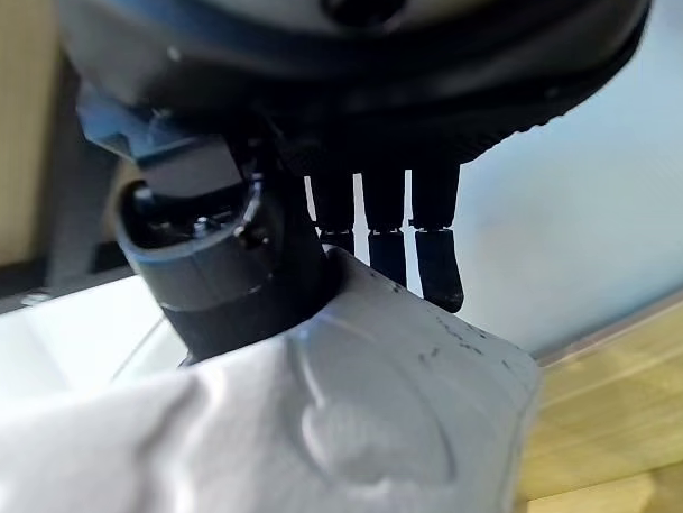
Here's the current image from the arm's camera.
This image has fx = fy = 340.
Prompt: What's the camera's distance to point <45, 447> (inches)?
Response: 1.4 in

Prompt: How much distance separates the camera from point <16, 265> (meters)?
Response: 0.157 m

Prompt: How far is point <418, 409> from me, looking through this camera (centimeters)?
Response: 6.1 cm

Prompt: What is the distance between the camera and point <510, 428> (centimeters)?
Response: 6.8 cm

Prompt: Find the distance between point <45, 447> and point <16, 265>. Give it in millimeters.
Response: 171 mm

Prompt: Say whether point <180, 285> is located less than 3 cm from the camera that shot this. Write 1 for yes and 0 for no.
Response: 0

